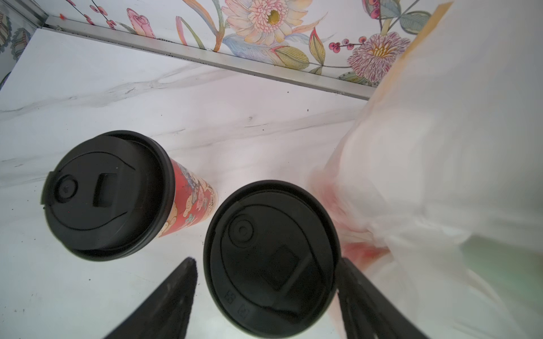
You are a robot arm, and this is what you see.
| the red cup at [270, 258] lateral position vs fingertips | Right by 0.2 cm |
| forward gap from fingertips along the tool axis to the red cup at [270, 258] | 1.2 cm |
